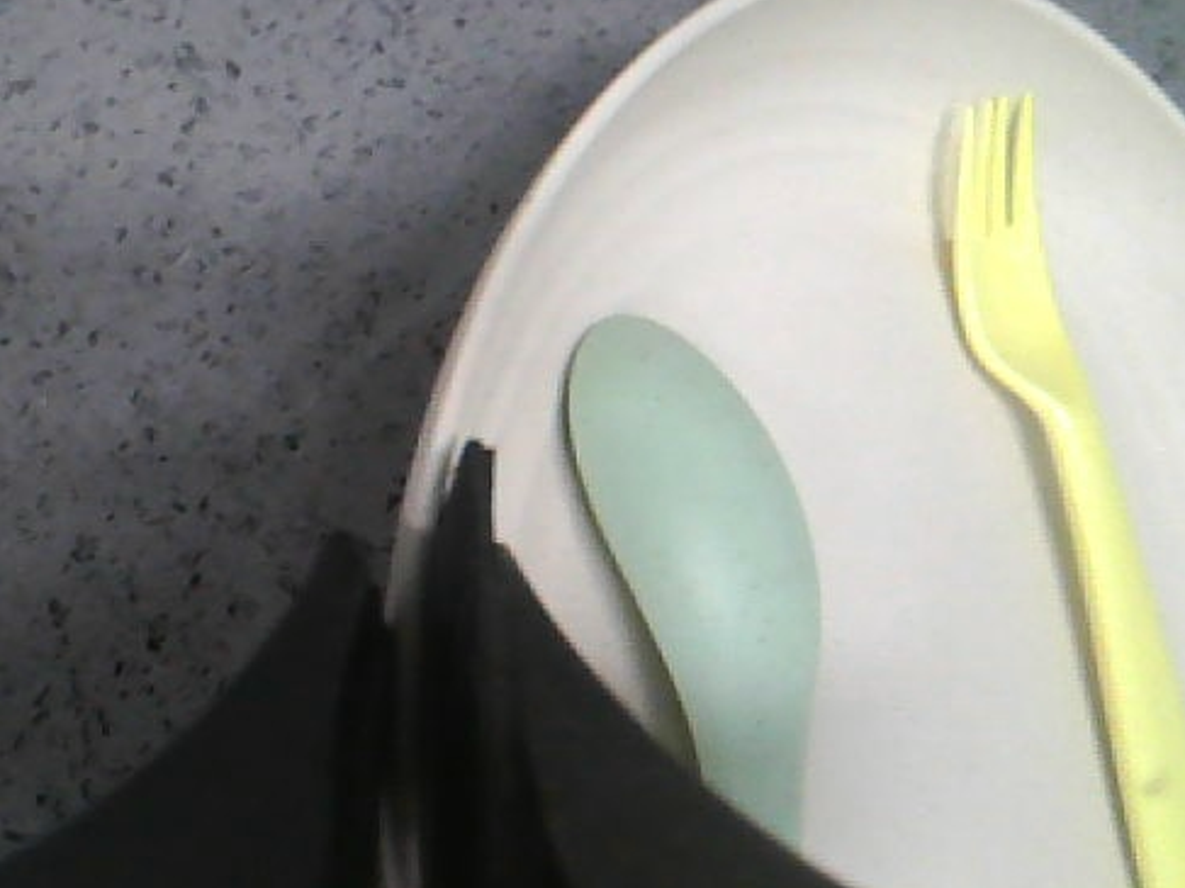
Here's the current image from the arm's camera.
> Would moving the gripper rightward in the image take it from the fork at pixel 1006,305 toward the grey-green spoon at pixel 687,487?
No.
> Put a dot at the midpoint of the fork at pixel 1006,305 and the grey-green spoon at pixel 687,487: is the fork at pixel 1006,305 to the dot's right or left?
Right.
